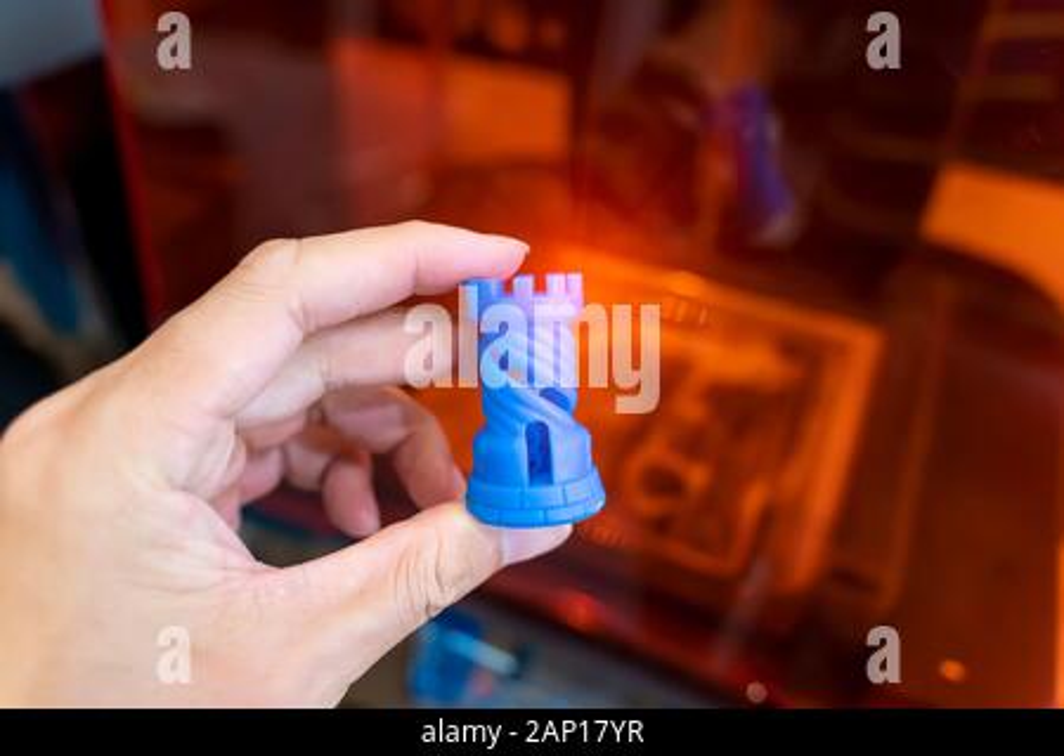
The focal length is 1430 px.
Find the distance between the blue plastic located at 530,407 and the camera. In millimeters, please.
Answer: It's about 263 millimeters away.
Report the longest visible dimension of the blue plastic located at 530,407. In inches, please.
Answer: Around 1.8 inches long.
